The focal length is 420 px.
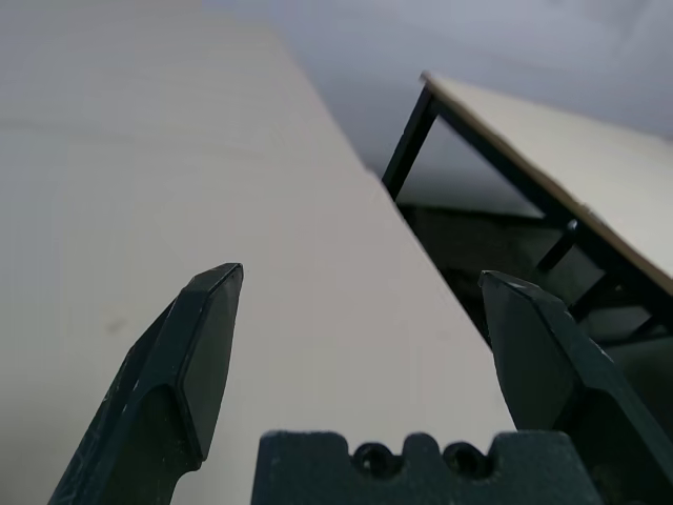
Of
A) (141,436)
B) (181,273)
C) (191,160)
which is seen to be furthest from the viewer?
(191,160)

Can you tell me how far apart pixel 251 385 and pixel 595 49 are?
155.5 cm

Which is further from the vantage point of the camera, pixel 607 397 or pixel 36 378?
pixel 36 378

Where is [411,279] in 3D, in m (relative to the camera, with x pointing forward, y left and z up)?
(0.317, -0.062, -0.021)

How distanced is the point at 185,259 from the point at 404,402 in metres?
0.162

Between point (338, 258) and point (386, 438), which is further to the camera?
point (338, 258)

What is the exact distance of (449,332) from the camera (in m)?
0.286

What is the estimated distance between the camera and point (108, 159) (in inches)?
12.82

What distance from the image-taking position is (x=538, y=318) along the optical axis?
0.088m

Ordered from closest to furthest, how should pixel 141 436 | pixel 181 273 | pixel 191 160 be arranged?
pixel 141 436
pixel 181 273
pixel 191 160

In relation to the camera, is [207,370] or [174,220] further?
[174,220]

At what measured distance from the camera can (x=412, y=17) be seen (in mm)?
1089

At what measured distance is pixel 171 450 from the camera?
78 millimetres

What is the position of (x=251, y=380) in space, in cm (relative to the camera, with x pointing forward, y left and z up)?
(21.9, 4.2, -6.8)

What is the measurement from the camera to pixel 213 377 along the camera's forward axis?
3.63 inches

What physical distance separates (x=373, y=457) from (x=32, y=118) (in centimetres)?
40.4

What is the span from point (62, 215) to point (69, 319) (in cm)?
8.9

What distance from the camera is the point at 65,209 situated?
0.895 ft

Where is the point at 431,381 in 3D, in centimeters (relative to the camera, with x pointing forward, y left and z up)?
(25.0, -6.1, -7.8)

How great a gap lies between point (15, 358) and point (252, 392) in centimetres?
11.3

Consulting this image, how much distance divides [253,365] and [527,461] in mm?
185

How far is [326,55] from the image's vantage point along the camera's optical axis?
1101mm

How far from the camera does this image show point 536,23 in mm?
1183
